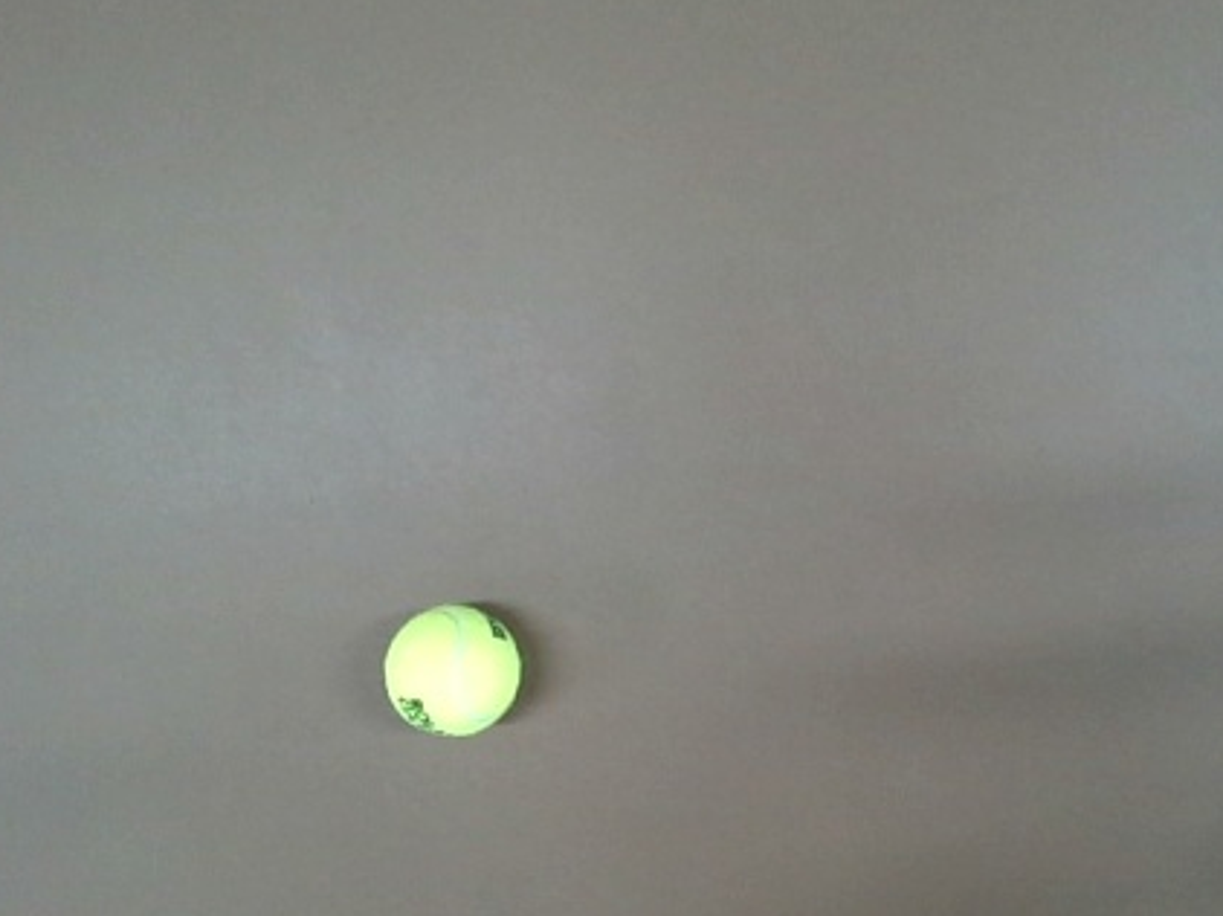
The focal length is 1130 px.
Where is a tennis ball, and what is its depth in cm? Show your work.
Position in the image: (453, 659)
Edges: (386, 671), (520, 671)
Apparent span = 520 - 386 = 134 px
Actual span ≈ 6.7 cm
Distance from the camera = focal length * actual span / apparent span = 1130 * 6.7 / 134 = 56.5 cm
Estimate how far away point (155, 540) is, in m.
0.607
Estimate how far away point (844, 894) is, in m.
0.633
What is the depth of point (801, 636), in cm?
61.3
